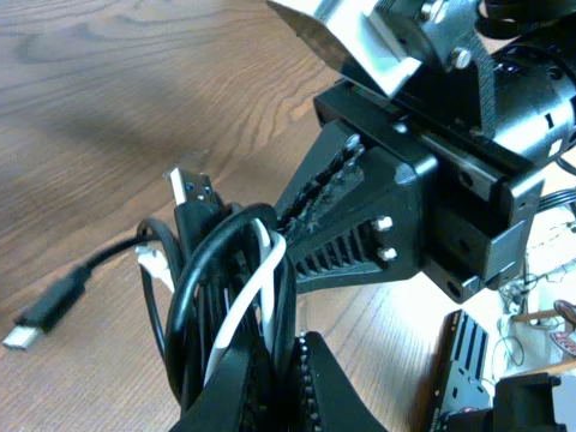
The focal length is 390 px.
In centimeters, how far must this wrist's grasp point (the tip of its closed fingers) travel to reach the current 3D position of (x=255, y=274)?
2.0

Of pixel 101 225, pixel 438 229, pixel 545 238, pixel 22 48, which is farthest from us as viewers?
pixel 545 238

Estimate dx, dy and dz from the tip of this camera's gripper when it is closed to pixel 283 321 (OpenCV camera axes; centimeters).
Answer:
(0.2, -0.8, 0.1)

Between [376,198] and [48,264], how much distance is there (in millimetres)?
332

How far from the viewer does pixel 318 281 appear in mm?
164

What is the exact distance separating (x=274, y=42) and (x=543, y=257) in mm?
2731

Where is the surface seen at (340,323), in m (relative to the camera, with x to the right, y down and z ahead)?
(0.065, 0.135, 0.492)

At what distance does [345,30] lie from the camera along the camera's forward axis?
0.343ft

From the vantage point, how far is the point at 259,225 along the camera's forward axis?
0.374 feet

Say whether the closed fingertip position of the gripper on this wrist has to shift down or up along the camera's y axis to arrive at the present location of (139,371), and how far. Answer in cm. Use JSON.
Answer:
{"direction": "down", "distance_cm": 10.6}

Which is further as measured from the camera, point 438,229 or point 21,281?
point 21,281

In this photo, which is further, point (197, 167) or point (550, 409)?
point (197, 167)

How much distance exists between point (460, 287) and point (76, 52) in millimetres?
532

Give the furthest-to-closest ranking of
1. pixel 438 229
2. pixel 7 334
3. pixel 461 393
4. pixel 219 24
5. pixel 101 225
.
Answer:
pixel 219 24
pixel 461 393
pixel 101 225
pixel 7 334
pixel 438 229

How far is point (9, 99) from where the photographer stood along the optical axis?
1.345ft

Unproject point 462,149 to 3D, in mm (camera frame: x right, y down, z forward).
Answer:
(62, -24, 139)

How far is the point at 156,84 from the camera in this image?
1.747 ft

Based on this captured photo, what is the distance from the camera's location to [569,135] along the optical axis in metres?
0.163

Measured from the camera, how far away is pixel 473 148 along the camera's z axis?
0.136m

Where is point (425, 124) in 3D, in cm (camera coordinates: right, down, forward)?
(5.2, -3.5, 15.0)

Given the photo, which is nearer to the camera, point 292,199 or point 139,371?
point 292,199

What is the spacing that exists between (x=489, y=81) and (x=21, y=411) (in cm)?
36.8

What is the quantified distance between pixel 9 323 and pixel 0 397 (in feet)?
0.185

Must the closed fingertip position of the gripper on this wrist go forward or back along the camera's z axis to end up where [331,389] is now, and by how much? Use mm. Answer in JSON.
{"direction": "back", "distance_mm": 27}

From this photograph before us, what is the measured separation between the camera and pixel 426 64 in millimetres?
114

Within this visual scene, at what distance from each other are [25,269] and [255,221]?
320 millimetres

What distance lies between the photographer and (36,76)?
44.1 centimetres
